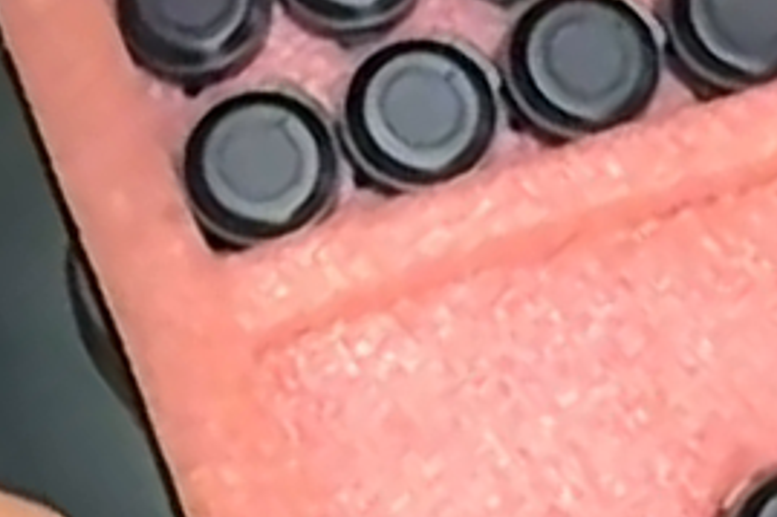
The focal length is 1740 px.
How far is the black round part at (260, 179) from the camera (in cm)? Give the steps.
Endpoints: (252, 90), (252, 246)
Actual size: about 2.9 cm
Apparent size = 246 - 90 = 156 px
Depth = focal length * actual size / apparent size = 1740 * 2.9 / 156 = 32.3 cm
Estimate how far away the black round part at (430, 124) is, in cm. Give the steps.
Endpoints: (343, 115), (499, 115)
Actual size: about 2.9 cm
Apparent size = 499 - 343 = 156 px
Depth = focal length * actual size / apparent size = 1740 * 2.9 / 156 = 32.3 cm
